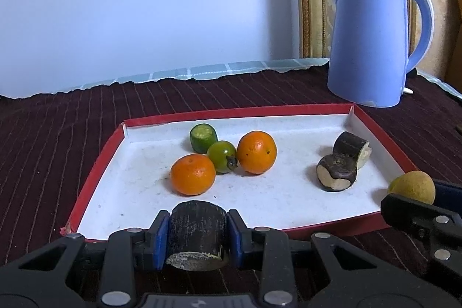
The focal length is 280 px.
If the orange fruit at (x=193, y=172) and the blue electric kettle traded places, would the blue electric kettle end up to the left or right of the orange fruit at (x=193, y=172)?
left
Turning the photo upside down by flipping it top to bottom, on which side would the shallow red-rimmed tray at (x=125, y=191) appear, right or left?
left
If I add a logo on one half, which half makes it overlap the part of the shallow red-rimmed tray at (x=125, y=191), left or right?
left
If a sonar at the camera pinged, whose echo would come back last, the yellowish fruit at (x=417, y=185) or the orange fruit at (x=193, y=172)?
the orange fruit
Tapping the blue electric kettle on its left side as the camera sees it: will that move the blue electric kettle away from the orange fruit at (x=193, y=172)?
yes
